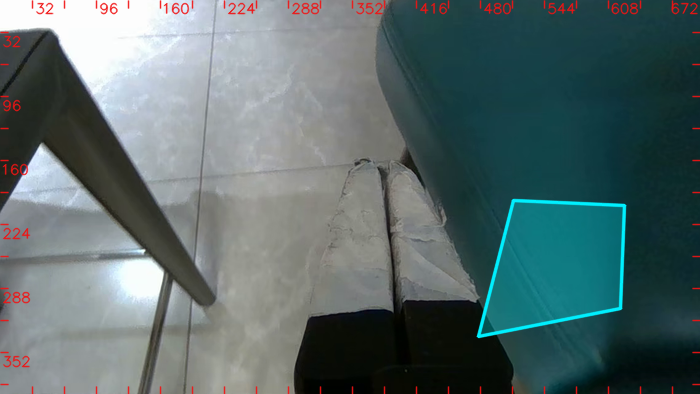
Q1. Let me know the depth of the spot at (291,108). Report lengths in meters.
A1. The spot at (291,108) sits about 1.090 m away.

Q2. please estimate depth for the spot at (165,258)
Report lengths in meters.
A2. About 0.550 m.

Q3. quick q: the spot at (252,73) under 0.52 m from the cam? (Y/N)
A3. N

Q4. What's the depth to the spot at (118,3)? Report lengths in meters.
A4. About 1.353 m from the camera.

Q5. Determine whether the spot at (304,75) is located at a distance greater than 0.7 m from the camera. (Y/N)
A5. Y

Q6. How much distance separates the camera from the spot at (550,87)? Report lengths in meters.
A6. It's roughly 0.233 m from the lens.

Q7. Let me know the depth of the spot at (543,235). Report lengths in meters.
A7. Around 0.185 m.

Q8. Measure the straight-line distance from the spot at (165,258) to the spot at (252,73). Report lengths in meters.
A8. Roughly 0.768 m.

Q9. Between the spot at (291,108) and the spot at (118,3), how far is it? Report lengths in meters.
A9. My estimate is 0.806 m.

